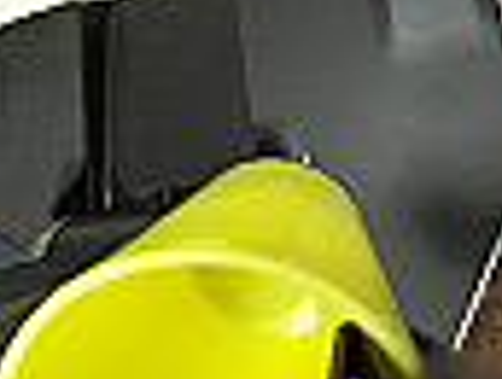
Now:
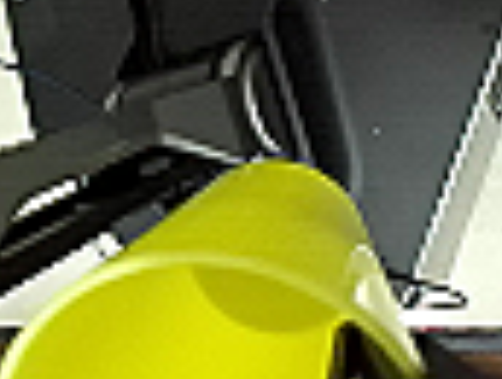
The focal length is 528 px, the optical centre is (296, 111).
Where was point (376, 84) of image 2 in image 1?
hidden
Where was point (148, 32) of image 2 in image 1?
[101, 162]
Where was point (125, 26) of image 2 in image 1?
[75, 151]
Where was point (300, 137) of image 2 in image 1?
hidden
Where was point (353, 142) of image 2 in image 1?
hidden
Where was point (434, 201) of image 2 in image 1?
out of view
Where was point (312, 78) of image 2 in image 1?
hidden
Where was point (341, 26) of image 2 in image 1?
hidden
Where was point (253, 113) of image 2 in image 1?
hidden
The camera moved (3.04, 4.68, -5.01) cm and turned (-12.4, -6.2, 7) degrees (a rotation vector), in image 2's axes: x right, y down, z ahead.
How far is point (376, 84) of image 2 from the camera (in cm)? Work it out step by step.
Same point in image 1: hidden, so can't triangulate
Estimated depth ≈ 47.2 cm
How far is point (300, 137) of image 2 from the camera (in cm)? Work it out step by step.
Same point in image 1: hidden, so can't triangulate
Estimated depth ≈ 47.9 cm
